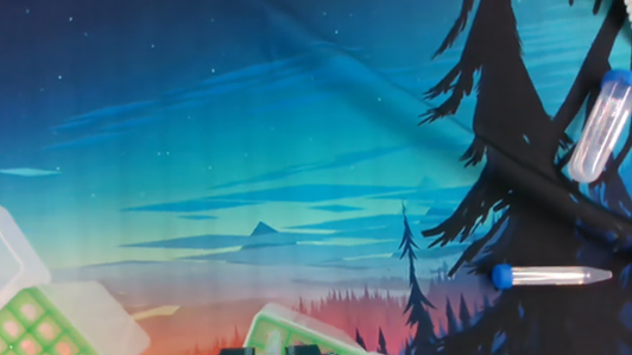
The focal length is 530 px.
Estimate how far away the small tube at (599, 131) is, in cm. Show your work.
Actual size ≈ 10.6 cm
Edges: (576, 179), (630, 71)
Size in pixels = √((630 − 576)² + (179 − 71)²) = 121 px
Depth = focal length × actual size / size in pixels = 530 × 10.6 / 121 = 46.4 cm
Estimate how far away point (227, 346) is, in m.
0.499
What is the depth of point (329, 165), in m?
0.507
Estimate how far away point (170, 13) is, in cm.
52.1
